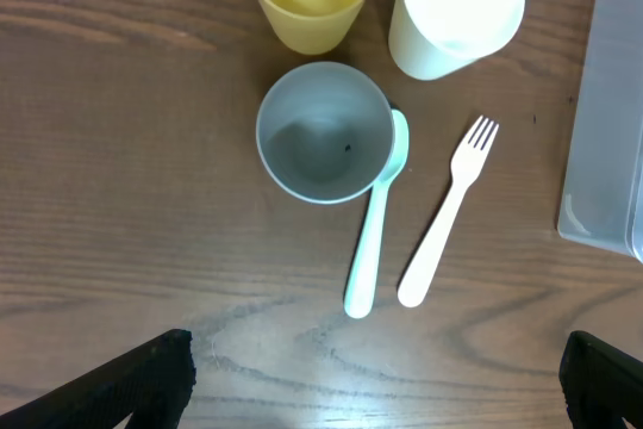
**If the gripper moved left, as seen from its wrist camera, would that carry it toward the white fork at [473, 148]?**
no

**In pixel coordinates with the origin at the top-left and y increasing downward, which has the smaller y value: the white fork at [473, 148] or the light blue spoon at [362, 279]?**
the white fork

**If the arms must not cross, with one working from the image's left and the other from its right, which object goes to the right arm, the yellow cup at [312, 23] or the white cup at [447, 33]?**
the white cup

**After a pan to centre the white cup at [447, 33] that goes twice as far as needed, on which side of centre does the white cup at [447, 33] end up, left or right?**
left

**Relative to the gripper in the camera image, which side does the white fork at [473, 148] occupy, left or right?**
right

